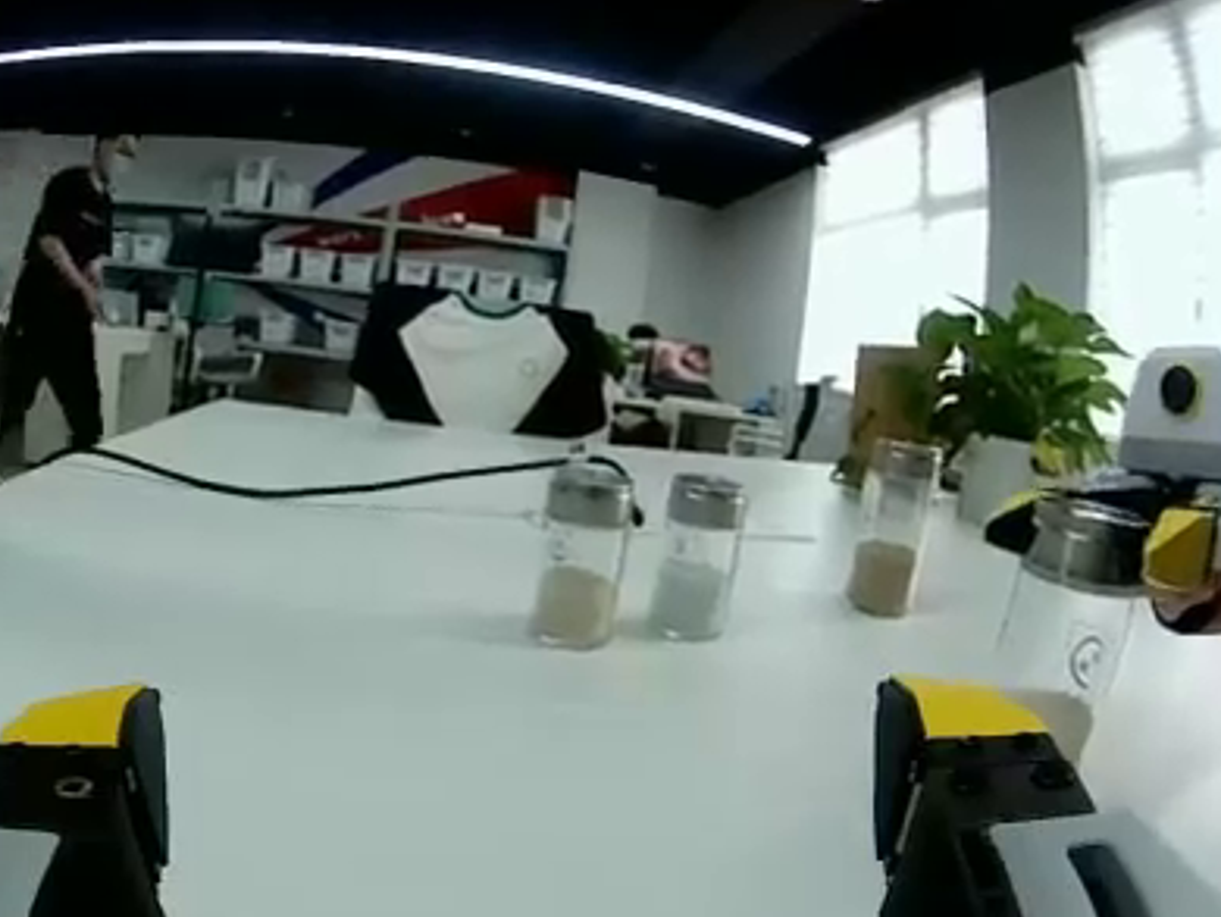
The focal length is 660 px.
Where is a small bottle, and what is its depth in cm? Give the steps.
Location: (590, 502)
Endpoints: (569, 645), (594, 468)
Size in the image = √((594 - 569)² + (645 - 468)²) = 179 px
Actual size ≈ 9.3 cm
Depth = focal length · actual size / size in the image = 660 · 9.3 / 179 = 34.3 cm
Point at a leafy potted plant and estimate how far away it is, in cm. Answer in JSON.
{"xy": [1022, 386], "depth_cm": 75.7}
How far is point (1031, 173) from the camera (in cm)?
214.5
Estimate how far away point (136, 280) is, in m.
4.541
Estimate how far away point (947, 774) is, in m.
0.063
